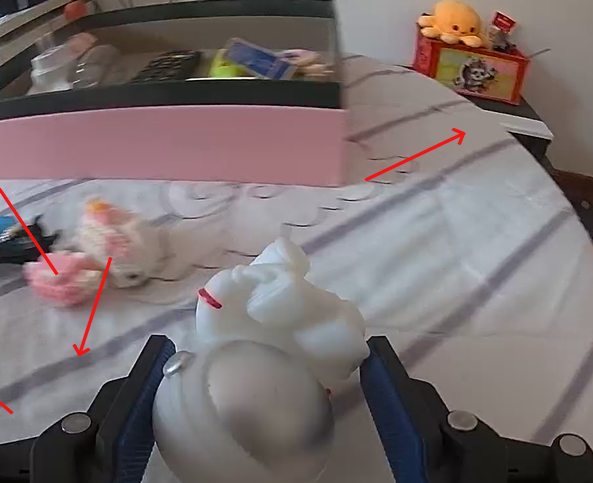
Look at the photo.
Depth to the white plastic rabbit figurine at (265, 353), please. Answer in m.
0.091
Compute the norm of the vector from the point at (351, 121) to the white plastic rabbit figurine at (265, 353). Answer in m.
0.211
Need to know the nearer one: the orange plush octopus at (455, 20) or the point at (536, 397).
point at (536, 397)
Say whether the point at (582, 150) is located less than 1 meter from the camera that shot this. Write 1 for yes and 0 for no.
0
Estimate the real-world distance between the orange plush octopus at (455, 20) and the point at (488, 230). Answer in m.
1.029
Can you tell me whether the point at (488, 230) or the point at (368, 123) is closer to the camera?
point at (488, 230)
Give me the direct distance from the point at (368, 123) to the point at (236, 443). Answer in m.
0.234
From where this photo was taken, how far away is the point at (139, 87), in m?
0.183
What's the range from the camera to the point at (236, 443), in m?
0.075
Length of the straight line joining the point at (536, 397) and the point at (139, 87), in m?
0.226
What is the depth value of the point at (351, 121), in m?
0.267
